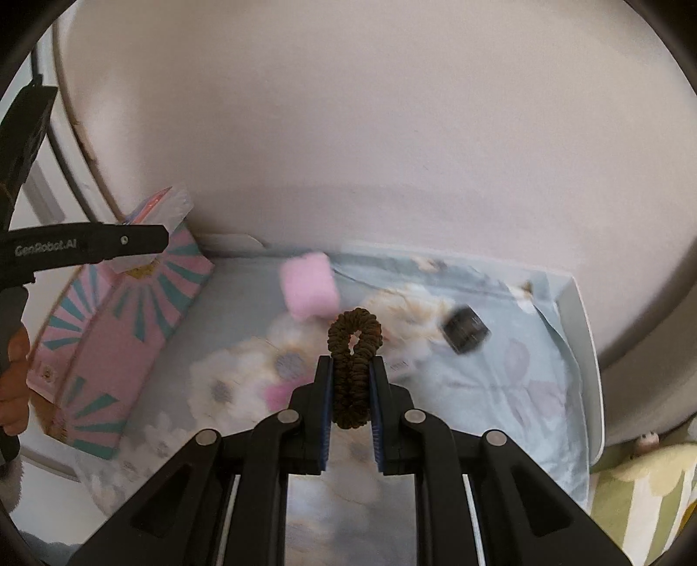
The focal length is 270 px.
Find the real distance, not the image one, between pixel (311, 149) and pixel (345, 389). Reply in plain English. The Euclidean distance from pixel (311, 149) to pixel (345, 389) measures 6.9 inches.
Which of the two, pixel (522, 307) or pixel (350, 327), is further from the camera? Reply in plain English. Measured from the camera, the farther of pixel (522, 307) and pixel (350, 327) is pixel (522, 307).
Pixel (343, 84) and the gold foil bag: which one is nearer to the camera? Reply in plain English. There isn't a gold foil bag in this view.
